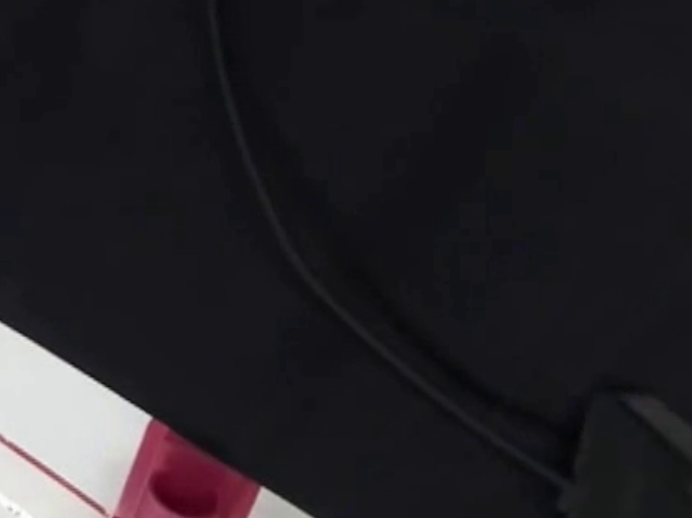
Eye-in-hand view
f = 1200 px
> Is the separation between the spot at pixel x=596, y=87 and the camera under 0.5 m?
yes
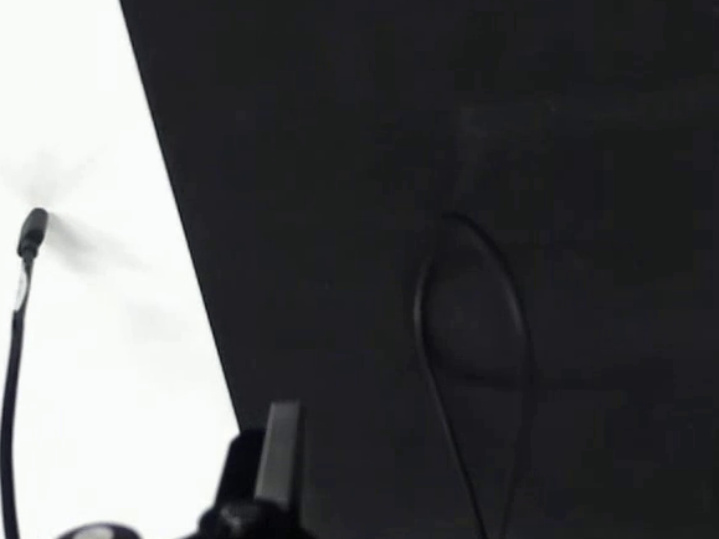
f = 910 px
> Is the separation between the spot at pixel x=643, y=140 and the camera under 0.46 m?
yes
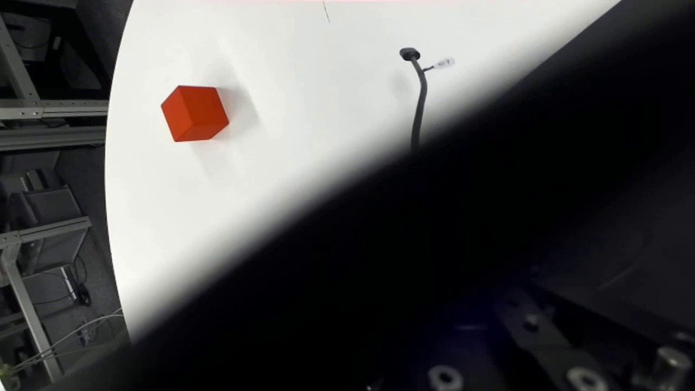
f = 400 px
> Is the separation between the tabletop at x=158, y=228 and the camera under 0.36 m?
no
